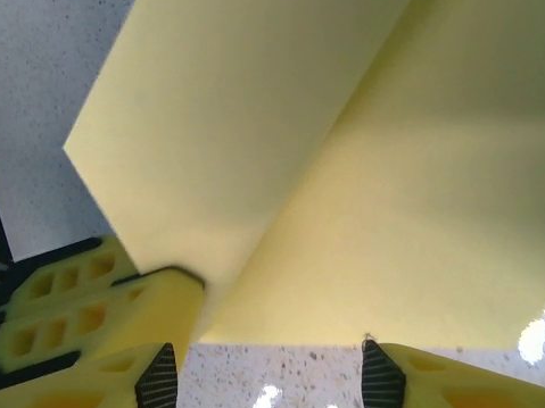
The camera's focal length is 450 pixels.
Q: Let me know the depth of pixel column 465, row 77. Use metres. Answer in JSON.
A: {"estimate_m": 0.107}
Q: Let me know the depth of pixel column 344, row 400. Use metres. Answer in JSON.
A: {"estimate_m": 0.173}
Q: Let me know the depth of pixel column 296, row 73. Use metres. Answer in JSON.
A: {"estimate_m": 0.102}
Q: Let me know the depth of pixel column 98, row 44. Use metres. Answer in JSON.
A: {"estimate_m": 0.239}
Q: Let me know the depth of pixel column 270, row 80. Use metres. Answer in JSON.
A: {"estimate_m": 0.103}
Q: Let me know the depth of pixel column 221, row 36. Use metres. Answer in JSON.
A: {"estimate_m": 0.098}
